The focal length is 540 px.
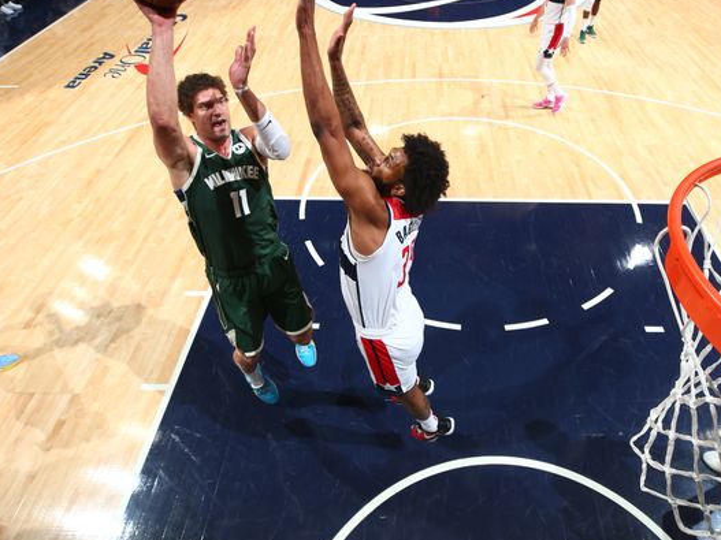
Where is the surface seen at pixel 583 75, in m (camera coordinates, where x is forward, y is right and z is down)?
(7.40, 3.22, -2.80)

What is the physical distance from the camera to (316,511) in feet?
10.7

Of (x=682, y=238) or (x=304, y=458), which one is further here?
(x=304, y=458)

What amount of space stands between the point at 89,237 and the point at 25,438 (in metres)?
2.07

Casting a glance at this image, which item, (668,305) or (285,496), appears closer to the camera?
(285,496)

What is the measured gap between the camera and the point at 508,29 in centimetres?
875

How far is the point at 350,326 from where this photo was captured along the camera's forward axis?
4.23 m

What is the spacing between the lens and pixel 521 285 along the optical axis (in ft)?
14.5

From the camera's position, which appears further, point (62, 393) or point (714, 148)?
point (714, 148)

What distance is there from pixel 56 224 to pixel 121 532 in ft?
10.8

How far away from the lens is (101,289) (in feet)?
15.6

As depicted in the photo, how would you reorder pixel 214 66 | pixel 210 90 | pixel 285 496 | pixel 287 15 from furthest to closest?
1. pixel 287 15
2. pixel 214 66
3. pixel 285 496
4. pixel 210 90

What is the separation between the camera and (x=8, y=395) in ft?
13.3

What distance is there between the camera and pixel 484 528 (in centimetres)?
311

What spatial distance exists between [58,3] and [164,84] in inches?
424

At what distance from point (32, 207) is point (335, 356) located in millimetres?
3747

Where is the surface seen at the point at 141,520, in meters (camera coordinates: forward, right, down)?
(3.33, -1.24, 1.43)

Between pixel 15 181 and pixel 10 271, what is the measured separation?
1563mm

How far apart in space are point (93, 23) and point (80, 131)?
421cm

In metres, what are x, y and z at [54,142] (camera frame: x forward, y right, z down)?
(6.62, -3.58, -1.52)

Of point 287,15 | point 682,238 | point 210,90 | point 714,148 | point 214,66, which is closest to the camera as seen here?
point 682,238

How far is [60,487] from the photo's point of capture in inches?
139

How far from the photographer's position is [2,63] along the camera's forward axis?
8527 mm
